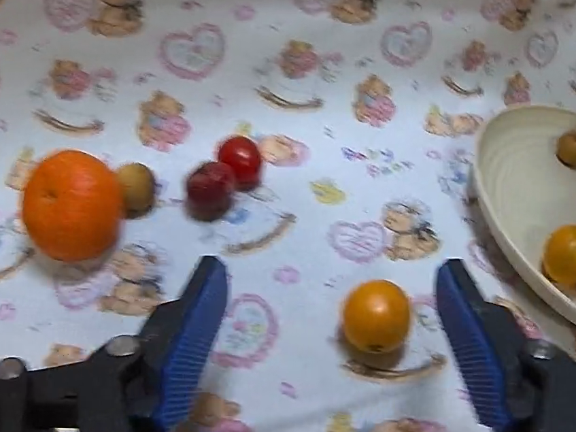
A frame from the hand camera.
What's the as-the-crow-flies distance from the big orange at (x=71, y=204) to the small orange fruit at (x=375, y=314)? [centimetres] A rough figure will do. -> Looks like 13 centimetres.
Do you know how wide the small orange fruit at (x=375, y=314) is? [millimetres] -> Close to 26 millimetres.
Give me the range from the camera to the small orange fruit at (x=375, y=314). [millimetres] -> Maybe 141 millimetres.
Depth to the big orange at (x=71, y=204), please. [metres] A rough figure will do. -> That's 0.15 metres.
